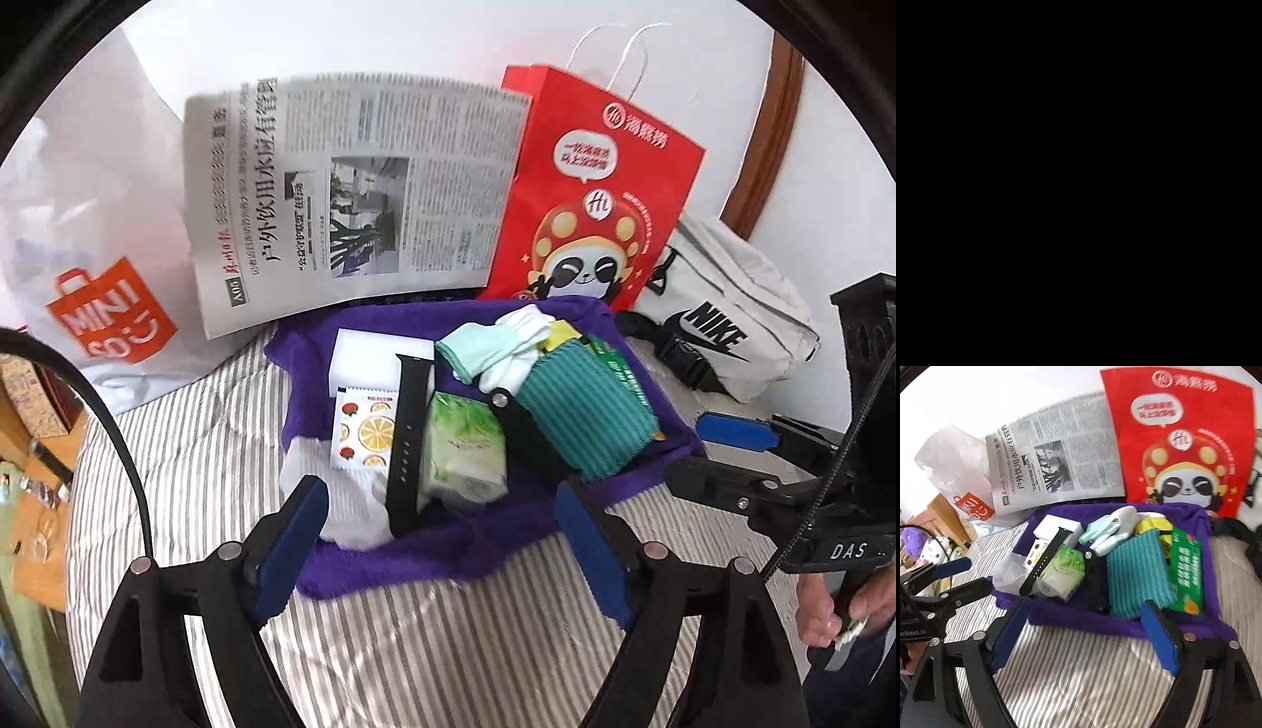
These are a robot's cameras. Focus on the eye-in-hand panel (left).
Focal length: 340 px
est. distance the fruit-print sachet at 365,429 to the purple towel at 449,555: 10.6 cm
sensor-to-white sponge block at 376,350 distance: 26.8 cm
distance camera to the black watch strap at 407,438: 23.2 cm
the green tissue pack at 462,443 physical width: 6.0 cm
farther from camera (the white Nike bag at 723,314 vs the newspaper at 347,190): the white Nike bag
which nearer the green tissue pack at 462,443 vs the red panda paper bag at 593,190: the green tissue pack
